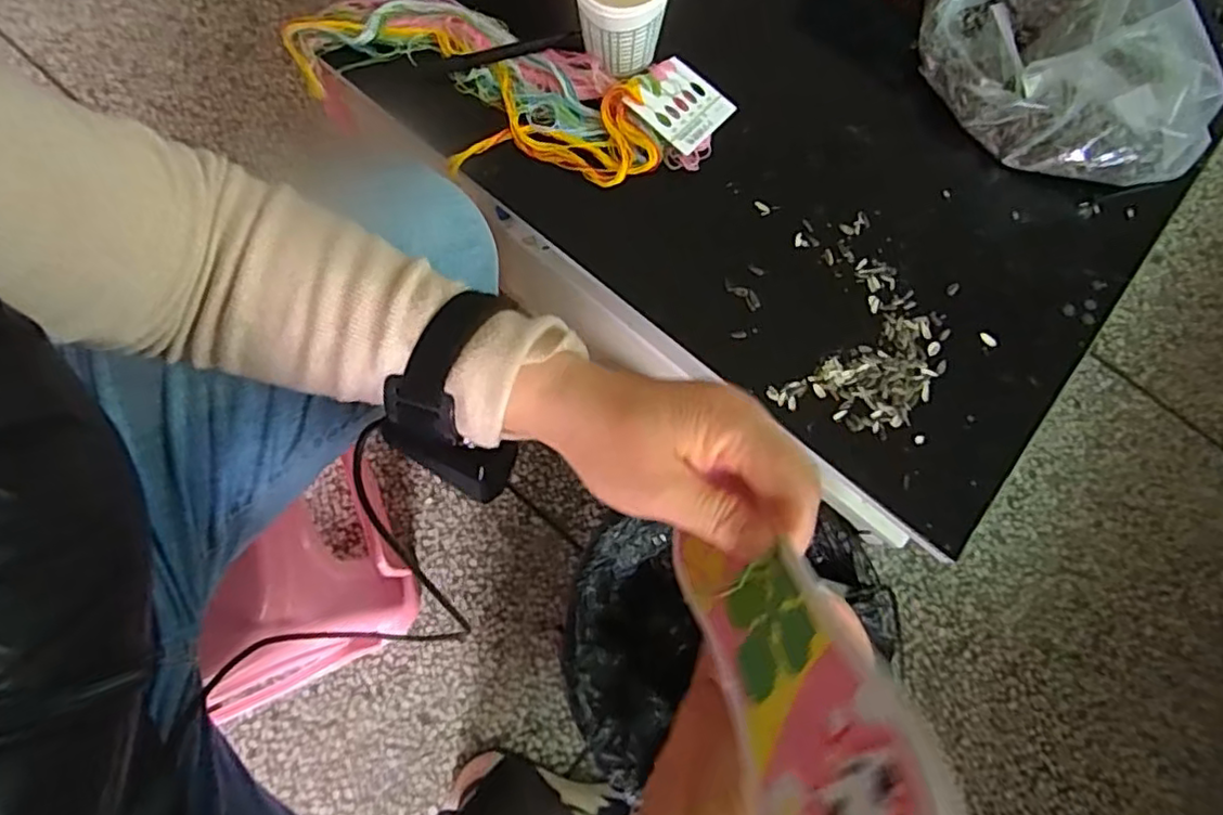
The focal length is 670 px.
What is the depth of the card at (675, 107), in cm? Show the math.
Edge pixels: (629, 81), (708, 145)
Actual size ≈ 7.7 cm
Size in the image = √((708 - 629)² + (145 - 81)²) = 102 px
Distance from the camera = focal length × actual size / size in the image = 670 × 7.7 / 102 = 50.6 cm
